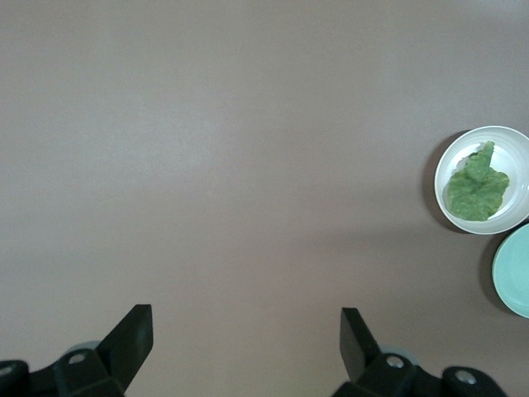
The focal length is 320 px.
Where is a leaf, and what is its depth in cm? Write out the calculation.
Position in the image: (478, 185)
Endpoints: (461, 168), (501, 204)
Apparent size = sqrt((501 - 461)^2 + (204 - 168)^2) = 54 px
Actual size ≈ 10.2 cm
Depth = focal length * actual size / apparent size = 320 * 10.2 / 54 = 60.4 cm
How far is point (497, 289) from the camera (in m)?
0.60
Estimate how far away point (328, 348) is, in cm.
65.1
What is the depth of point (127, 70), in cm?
59.3
